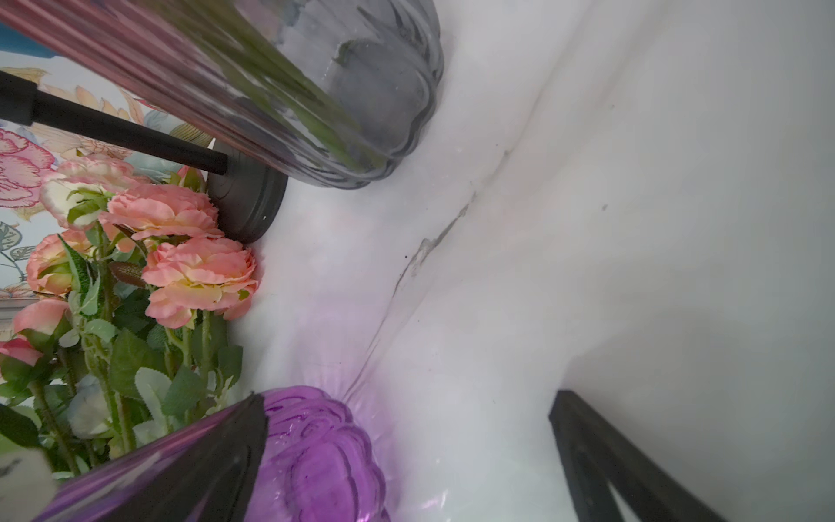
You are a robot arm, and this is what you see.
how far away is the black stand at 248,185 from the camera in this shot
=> 21.3 cm.
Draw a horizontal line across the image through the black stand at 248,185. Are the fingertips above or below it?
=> Below.
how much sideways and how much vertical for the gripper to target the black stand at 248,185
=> Left 11.8 cm, up 3.2 cm.
